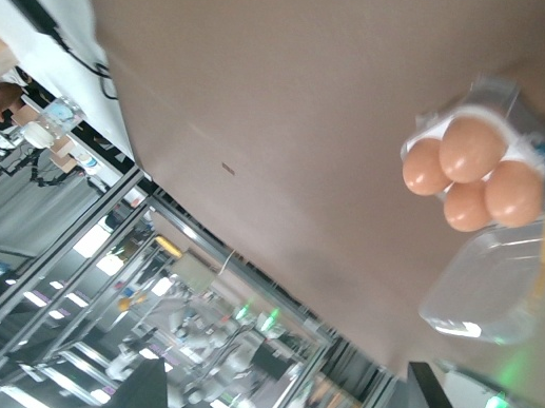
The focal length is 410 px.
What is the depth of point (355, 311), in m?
1.137
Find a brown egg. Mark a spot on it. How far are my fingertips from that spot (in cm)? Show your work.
Where the fingertips would meet: pixel (290, 370), depth: about 16.4 cm
Brown egg: pixel (473, 146), depth: about 25.6 cm
Ahead = object depth - fingertip depth = 25.6 - 16.4 = 9.2 cm
Right of the fingertips: about 10.9 cm
Down from the fingertips: about -10.8 cm
Total distance = sqrt(ahead^2 + right^2 + down^2) = sqrt(9.2^2 + 10.9^2 + (-10.8)^2) = 17.9 cm
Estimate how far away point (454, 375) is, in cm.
94.5
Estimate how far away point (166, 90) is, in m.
0.654
